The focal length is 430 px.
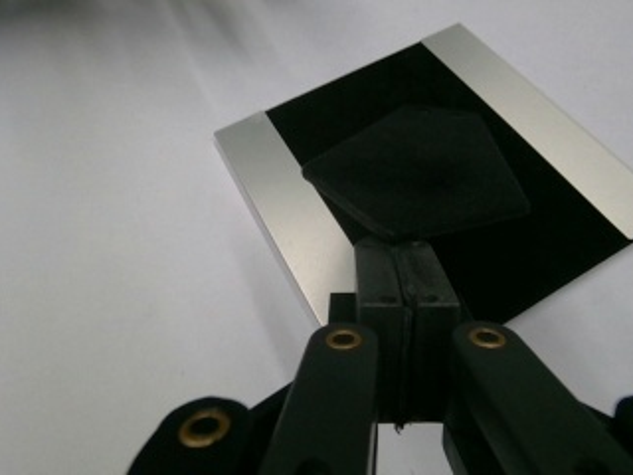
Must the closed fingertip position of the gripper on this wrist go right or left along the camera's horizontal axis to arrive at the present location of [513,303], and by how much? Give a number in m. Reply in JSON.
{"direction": "right", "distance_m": 0.061}

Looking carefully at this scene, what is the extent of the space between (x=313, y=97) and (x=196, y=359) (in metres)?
0.147

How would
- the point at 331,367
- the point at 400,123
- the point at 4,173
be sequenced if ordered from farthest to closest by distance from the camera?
the point at 4,173, the point at 400,123, the point at 331,367

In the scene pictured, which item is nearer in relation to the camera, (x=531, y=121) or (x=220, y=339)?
(x=220, y=339)

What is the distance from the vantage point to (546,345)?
6.31 inches

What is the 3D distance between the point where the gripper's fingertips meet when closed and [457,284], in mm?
75

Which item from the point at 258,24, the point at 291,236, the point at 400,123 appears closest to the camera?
the point at 291,236

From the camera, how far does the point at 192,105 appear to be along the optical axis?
24.9cm

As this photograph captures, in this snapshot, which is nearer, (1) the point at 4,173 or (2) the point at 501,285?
(2) the point at 501,285

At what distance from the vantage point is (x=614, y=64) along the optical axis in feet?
0.737

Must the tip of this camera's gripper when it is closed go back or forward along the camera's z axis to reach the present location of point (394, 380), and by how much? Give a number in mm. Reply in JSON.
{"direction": "back", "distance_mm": 34}

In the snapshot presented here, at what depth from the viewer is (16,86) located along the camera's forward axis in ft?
0.903

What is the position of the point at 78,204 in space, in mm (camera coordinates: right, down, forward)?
(-118, -16, 225)

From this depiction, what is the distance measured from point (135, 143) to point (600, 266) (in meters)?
0.236

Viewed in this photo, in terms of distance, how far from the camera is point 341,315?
88 mm

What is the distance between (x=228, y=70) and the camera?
26.0 centimetres

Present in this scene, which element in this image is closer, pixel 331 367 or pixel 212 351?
pixel 331 367

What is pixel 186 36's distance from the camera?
11.03 inches

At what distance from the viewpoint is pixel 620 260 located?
172 millimetres

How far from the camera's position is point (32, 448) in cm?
17.1

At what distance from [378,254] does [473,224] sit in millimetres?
96

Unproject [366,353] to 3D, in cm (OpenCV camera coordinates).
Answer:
(0.8, 1.8, 6.6)

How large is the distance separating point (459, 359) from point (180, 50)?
269mm

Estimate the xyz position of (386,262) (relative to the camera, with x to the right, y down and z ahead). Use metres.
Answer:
(0.016, 0.005, 0.094)

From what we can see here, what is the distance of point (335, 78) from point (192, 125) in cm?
8.4

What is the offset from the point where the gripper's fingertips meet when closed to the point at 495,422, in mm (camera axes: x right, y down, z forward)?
(5, 18, -57)

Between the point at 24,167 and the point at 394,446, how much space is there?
23.2 centimetres
